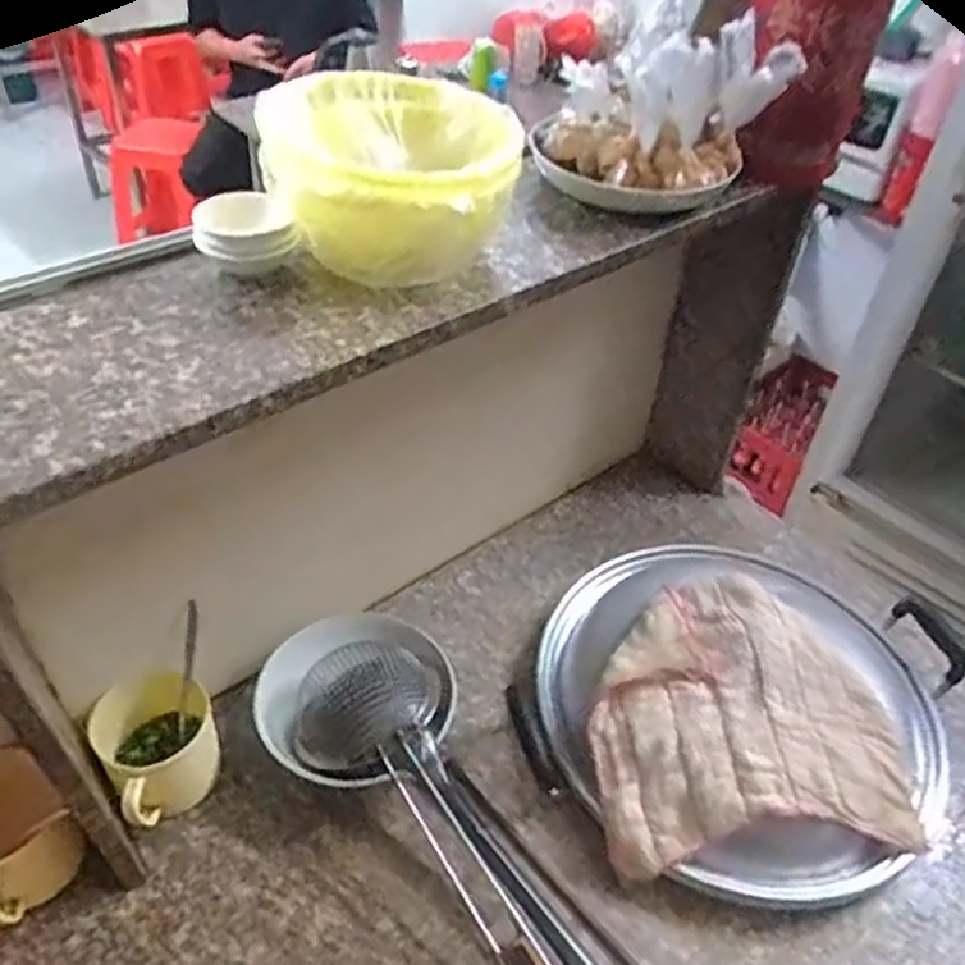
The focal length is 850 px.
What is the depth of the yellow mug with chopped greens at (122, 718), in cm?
75.9
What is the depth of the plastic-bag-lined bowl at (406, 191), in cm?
60.0
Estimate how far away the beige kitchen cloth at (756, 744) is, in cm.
76.3
